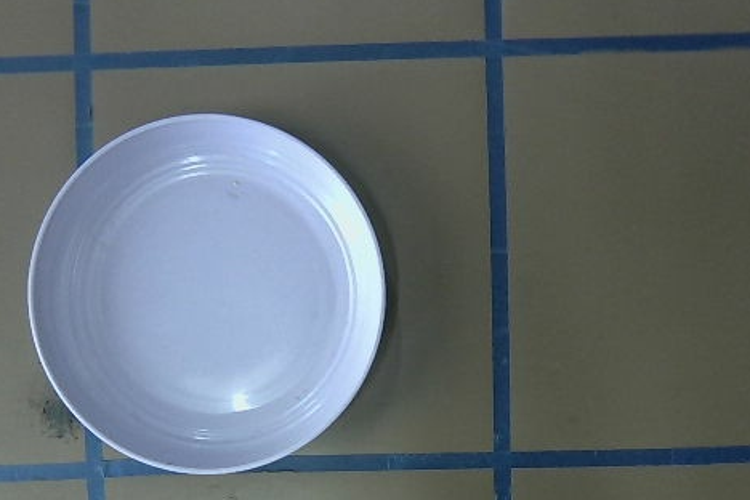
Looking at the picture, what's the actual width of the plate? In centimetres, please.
19.7
